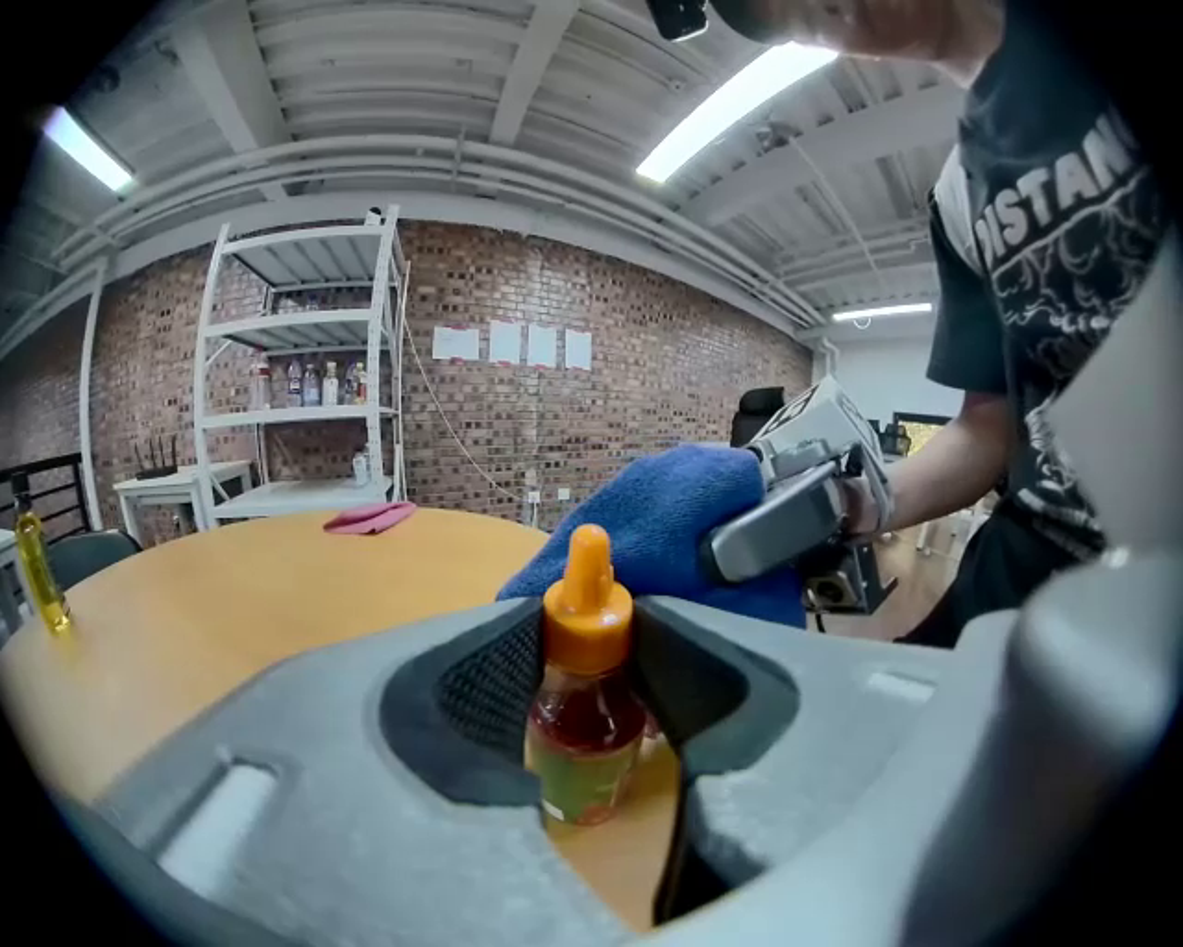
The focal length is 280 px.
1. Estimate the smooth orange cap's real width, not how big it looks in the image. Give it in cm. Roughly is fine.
3 cm
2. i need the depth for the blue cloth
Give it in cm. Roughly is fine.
11 cm
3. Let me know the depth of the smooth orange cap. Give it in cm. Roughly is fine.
9 cm
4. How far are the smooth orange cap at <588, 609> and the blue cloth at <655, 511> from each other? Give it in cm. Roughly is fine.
5 cm
